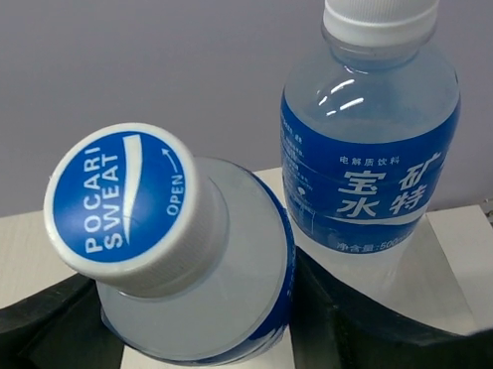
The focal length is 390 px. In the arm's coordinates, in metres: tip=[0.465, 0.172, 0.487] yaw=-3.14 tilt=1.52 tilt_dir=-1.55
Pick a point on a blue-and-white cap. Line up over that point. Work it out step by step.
Blue-and-white cap: pixel (134, 218)
Spot straight below the gripper: (255, 349)
Offset right in the picture ≈ 0.005 m (measured in the arm's xy plane; from this camera angle, the point appears left of the landing spot)
Offset up in the picture ≈ -0.035 m (measured in the arm's xy plane; from this camera angle, the point appears above the landing spot)
Picture right, in the arm's axes = (cos(yaw), sin(yaw)) = (cos(-3.14), sin(-3.14)) = (-1.000, -0.002)
Picture up, in the arm's axes = (-sin(yaw), cos(yaw)) = (0.002, -1.000)
Move = offset right × picture right + offset up × picture up = 0.005 × (-1.000, -0.002) + (-0.035) × (0.002, -1.000) = (-0.005, 0.035) m
Target = tip + move = (0.465, 0.172) + (-0.005, 0.035) = (0.460, 0.207) m
Length of the move = √((-0.005)² + 0.035²) = 0.035 m
Lined up before moving (within 0.02 m)? 0.035 ≥ 0.02, so no
